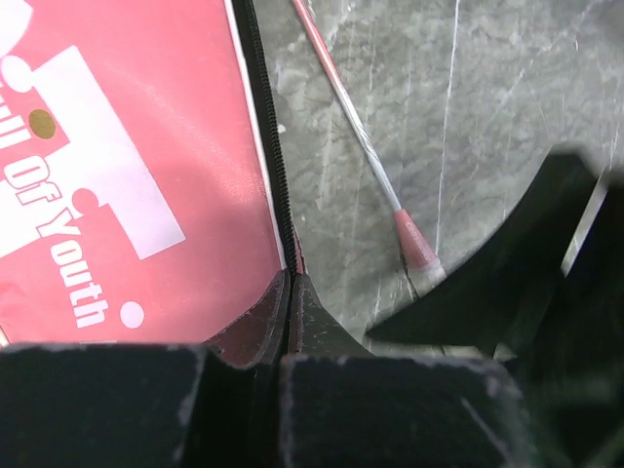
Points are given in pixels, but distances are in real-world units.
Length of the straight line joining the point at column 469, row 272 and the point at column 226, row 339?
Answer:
11.3 cm
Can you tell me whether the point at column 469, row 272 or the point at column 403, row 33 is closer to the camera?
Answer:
the point at column 469, row 272
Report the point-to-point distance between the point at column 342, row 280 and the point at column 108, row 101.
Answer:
18.2 cm
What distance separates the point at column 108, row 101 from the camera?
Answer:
19.7 cm
